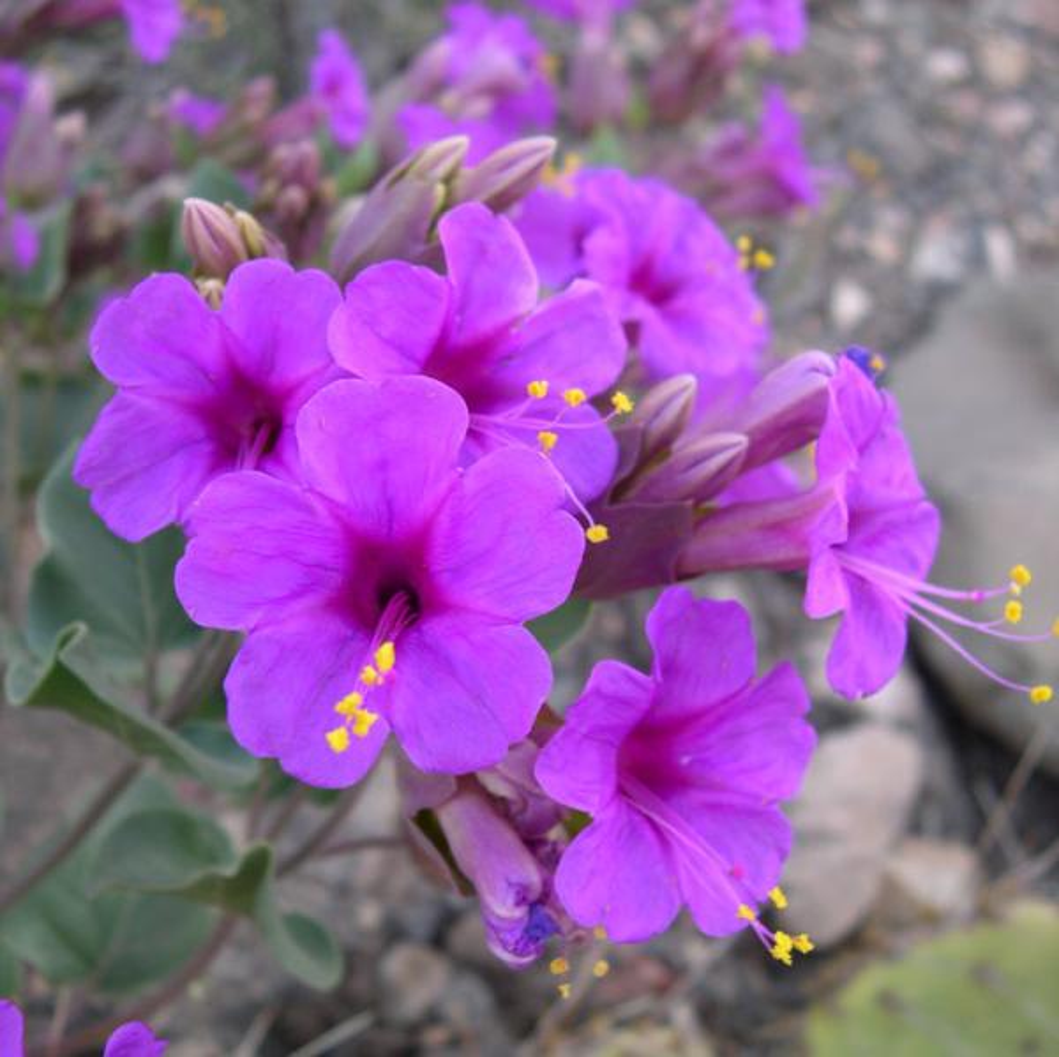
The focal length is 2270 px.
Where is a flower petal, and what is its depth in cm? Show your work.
Position in the image: (505, 539)
Opposite edges: (500, 618), (512, 449)
Size in pixels = sqrt((512 - 500)^2 + (618 - 449)^2) = 169 px
Actual size ≈ 1.9 cm
Depth = focal length * actual size / size in pixels = 2270 * 1.9 / 169 = 25.5 cm
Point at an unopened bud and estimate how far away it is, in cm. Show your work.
Position in the image: (694, 470)
Opposite edges: (629, 498), (749, 445)
Size in pixels = sqrt((749 - 629)^2 + (498 - 445)^2) = 131 px
Actual size ≈ 1.6 cm
Depth = focal length * actual size / size in pixels = 2270 * 1.6 / 131 = 27.7 cm
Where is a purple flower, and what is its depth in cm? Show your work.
Position in the image: (382, 586)
Opposite edges: (315, 784), (449, 389)
Size in pixels = sqrt((449 - 315)^2 + (784 - 389)^2) = 417 px
Actual size ≈ 4.6 cm
Depth = focal length * actual size / size in pixels = 2270 * 4.6 / 417 = 25.0 cm
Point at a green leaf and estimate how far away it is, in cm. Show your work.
Position in the image: (216, 884)
Opposite edges: (119, 826), (341, 960)
Size in pixels = sqrt((341 - 119)^2 + (960 - 826)^2) = 259 px
Actual size ≈ 3.6 cm
Depth = focal length * actual size / size in pixels = 2270 * 3.6 / 259 = 31.6 cm
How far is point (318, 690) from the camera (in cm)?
25.4
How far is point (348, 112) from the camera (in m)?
0.437
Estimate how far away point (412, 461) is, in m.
0.252
